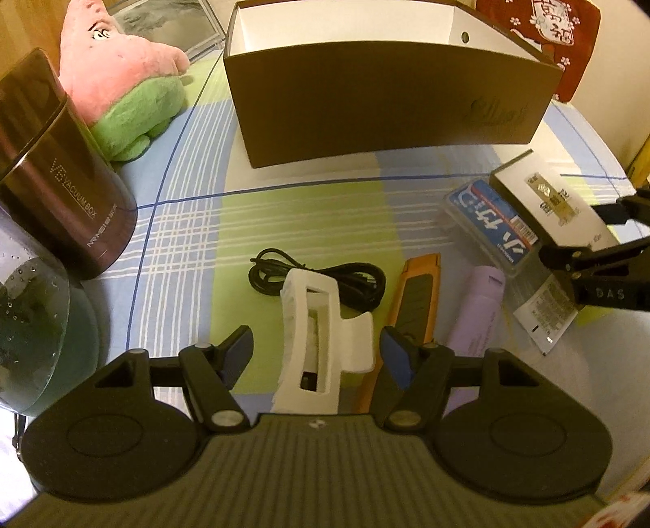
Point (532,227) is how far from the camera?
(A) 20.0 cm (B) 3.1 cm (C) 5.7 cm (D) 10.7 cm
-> A
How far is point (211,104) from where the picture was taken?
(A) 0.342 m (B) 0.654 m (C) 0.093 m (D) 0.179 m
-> A
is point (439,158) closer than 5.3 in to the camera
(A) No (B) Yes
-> A
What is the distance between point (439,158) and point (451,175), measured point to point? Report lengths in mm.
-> 25 mm.
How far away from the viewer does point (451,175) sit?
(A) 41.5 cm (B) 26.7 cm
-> B
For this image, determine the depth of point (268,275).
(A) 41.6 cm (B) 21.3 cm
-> B
